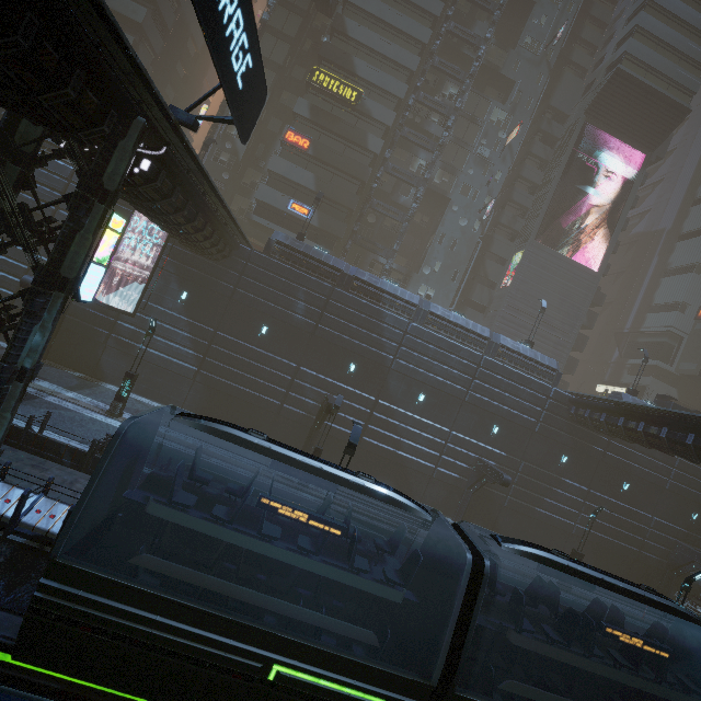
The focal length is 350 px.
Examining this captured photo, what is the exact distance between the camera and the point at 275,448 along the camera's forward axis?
26.1 ft

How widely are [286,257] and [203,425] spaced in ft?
61.6

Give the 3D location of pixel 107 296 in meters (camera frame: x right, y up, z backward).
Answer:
(-15.73, 3.51, -22.72)

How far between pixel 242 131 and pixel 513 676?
1812 centimetres

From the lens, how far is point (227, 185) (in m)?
34.1

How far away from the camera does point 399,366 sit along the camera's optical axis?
24938 millimetres

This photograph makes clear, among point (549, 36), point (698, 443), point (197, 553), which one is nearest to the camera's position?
point (197, 553)

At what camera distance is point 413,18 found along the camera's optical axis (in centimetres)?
3459

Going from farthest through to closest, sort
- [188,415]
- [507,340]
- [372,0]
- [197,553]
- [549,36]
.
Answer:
[549,36], [372,0], [507,340], [197,553], [188,415]

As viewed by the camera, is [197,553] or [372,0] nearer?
[197,553]

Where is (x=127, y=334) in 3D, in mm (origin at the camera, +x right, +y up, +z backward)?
(-14557, 1037, -22891)

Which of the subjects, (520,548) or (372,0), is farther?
(372,0)

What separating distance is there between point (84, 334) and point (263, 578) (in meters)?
21.1

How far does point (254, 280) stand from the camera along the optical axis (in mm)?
23922

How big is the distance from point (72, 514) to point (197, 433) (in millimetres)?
15335

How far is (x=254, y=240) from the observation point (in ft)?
118

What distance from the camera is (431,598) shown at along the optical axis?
27.6ft

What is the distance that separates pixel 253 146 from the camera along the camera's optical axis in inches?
1406

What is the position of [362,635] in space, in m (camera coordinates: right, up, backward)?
(0.24, -5.96, -7.32)

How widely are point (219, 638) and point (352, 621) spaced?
11.4 ft

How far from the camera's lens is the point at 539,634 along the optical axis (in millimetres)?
9008

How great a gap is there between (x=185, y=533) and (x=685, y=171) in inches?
3334
